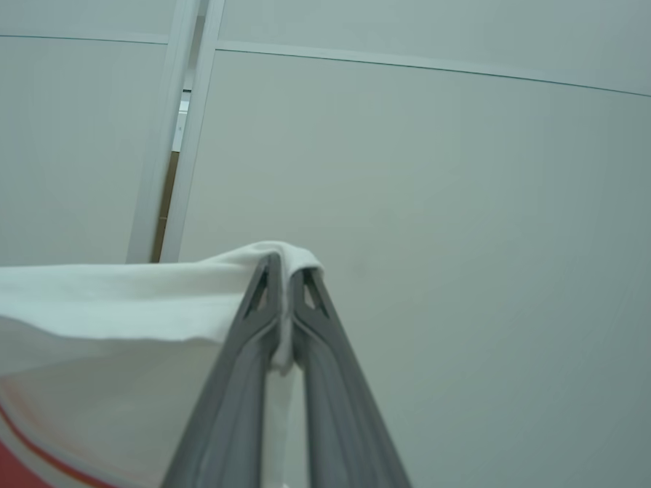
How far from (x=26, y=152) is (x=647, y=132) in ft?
3.41

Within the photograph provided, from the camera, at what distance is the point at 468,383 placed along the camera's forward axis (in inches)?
23.26

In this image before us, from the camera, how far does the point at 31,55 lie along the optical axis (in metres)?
0.55

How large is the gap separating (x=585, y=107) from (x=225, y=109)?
59.6 centimetres

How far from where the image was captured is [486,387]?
0.59 m

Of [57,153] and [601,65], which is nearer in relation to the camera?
[57,153]

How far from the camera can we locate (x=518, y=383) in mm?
598

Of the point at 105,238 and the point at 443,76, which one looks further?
the point at 443,76

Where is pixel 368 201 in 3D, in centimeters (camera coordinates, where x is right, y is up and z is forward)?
(7.0, 7.0, 60.8)

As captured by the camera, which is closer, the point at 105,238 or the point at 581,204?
the point at 105,238

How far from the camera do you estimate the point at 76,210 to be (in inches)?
21.74

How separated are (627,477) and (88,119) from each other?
1047 mm

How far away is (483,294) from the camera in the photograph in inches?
24.03

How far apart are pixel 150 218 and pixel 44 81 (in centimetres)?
32.5

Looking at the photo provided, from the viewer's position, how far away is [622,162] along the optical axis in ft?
2.07

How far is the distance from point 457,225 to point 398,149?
15.7cm

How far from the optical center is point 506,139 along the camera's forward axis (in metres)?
0.63

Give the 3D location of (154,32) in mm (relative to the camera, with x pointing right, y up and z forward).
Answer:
(-289, 362, 567)

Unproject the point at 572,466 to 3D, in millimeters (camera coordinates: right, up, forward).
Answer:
(372, -336, 588)

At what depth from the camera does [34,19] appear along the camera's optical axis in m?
0.54

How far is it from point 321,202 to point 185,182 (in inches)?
9.25
